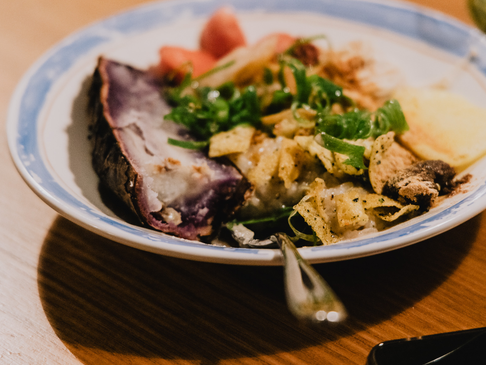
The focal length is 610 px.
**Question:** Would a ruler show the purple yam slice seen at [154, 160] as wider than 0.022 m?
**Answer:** yes

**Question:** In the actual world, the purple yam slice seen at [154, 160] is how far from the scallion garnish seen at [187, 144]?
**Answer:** 0.023 m

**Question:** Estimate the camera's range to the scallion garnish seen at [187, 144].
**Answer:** 0.297 m

